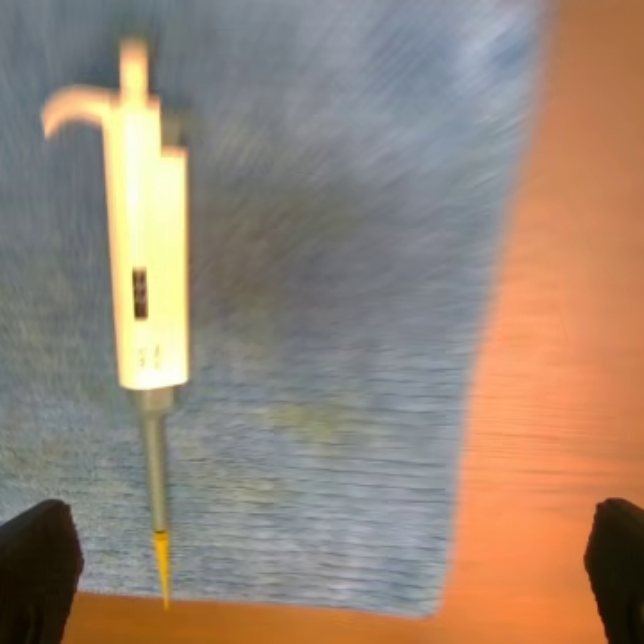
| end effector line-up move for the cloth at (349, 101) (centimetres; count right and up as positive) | +0.1, +5.0 |
